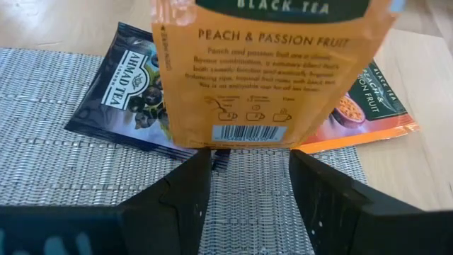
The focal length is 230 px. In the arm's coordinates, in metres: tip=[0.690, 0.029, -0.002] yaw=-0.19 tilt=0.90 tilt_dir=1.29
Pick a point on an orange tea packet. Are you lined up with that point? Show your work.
Orange tea packet: pixel (272, 67)
Where the gripper would land if lowered vertically: (248, 167)
Gap right in the picture: about -0.005 m (as if seen from straight overhead; perspective puts the point's pixel right of the landing spot)
Gap up in the picture: about 0.009 m
Picture right, in the arm's axes = (cos(yaw), sin(yaw)) = (cos(-0.19), sin(-0.19)) = (0.982, -0.189)
Picture up, in the arm's axes = (-sin(yaw), cos(yaw)) = (0.189, 0.982)
Move = gap right * picture right + gap up * picture up = -0.005 * (0.982, -0.189) + 0.009 * (0.189, 0.982) = (-0.003, 0.010) m
Target = tip + move = (0.690, 0.029) + (-0.003, 0.010) = (0.687, 0.039) m
Distance to move = sqrt((-0.003)^2 + 0.010^2) = 0.010 m
Lined up (within 0.02 m)? 0.010 < 0.02, so yes
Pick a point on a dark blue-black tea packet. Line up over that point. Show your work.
Dark blue-black tea packet: pixel (131, 95)
Where the gripper would land if lowered vertically: (248, 167)
Gap right in the picture: about -0.059 m
Gap up in the picture: about 0.032 m
Picture right, in the arm's axes = (cos(yaw), sin(yaw)) = (cos(-0.19), sin(-0.19)) = (0.982, -0.189)
Picture up, in the arm's axes = (-sin(yaw), cos(yaw)) = (0.189, 0.982)
Move = gap right * picture right + gap up * picture up = -0.059 * (0.982, -0.189) + 0.032 * (0.189, 0.982) = (-0.052, 0.043) m
Target = tip + move = (0.690, 0.029) + (-0.052, 0.043) = (0.638, 0.072) m
Distance to move = sqrt((-0.052)^2 + 0.043^2) = 0.067 m
Lined up before the move (within 0.02 m)? 0.067 >= 0.02, so no
